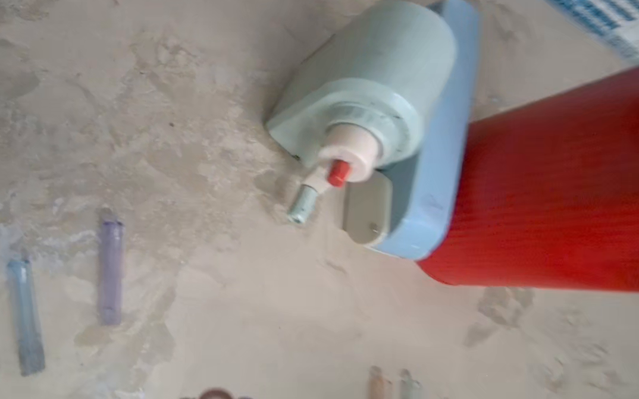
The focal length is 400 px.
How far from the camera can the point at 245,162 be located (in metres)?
0.234

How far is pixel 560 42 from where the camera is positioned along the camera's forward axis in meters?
0.489

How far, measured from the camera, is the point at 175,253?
0.200 m

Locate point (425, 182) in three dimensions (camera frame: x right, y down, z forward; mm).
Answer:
(55, -9, 243)

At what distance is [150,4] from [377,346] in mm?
240

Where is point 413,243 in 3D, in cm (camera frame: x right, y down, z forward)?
(5.0, 2.3, 24.8)

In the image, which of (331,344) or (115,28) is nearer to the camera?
(115,28)

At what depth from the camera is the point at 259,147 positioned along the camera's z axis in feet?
0.793

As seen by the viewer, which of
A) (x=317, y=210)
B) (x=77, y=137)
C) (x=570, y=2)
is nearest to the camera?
(x=77, y=137)

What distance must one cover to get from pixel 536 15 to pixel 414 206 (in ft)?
1.092

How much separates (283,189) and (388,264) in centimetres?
9.1

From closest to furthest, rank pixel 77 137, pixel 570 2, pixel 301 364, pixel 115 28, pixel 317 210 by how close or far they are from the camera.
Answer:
pixel 77 137, pixel 115 28, pixel 301 364, pixel 317 210, pixel 570 2

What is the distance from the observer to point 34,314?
0.511ft

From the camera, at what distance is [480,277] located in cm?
28.6

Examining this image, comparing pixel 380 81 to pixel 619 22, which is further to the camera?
pixel 619 22

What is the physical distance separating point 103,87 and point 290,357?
17.5cm

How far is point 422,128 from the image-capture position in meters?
0.199

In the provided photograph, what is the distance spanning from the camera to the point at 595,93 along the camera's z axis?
0.234 meters

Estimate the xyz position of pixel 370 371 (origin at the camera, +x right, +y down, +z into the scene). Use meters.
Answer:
(0.029, 0.101, 0.265)

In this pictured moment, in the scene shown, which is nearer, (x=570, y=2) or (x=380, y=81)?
(x=380, y=81)

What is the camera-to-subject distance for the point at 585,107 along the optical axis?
230 mm

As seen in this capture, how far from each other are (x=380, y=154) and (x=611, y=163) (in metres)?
0.097

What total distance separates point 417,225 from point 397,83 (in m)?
0.083
